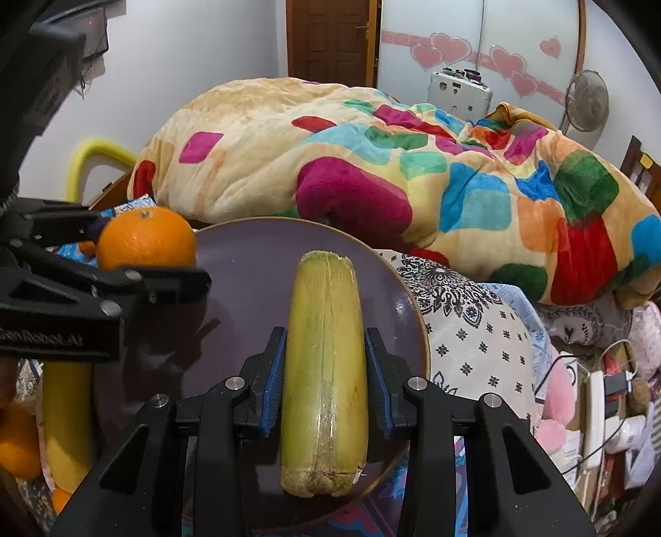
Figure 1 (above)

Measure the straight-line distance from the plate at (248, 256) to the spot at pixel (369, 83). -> Around 185.6 centimeters.
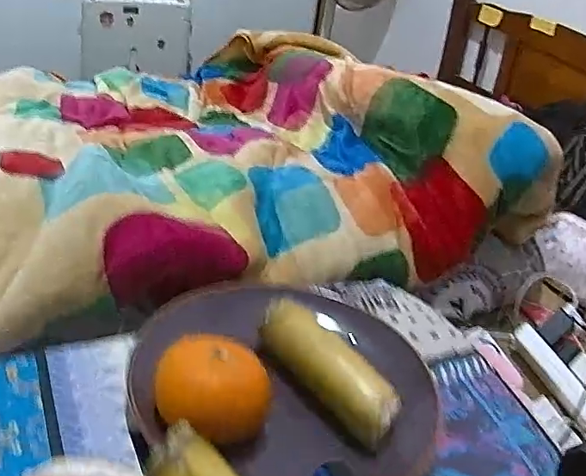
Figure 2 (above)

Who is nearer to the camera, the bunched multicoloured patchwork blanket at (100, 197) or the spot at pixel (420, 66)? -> The bunched multicoloured patchwork blanket at (100, 197).
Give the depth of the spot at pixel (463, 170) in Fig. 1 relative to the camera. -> Around 33.5 centimeters.
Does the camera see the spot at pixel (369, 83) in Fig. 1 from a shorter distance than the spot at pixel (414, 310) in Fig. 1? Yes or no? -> No.
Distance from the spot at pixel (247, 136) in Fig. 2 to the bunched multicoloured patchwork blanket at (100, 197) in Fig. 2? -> Around 33.2 centimeters.
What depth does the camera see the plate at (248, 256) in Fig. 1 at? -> Around 17.5 centimeters.
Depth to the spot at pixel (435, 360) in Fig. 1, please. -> Around 12.9 centimeters.
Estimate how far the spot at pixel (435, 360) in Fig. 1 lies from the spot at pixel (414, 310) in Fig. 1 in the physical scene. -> Around 3.3 centimeters.
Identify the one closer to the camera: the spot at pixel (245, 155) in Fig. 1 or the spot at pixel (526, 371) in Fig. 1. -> The spot at pixel (526, 371) in Fig. 1.
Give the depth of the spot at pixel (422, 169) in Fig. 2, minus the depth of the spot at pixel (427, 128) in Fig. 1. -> 17.2 centimeters.
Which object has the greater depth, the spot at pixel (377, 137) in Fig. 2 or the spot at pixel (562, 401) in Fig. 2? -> The spot at pixel (377, 137) in Fig. 2.
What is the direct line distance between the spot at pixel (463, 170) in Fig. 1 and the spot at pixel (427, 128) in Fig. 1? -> Around 37.5 centimeters.
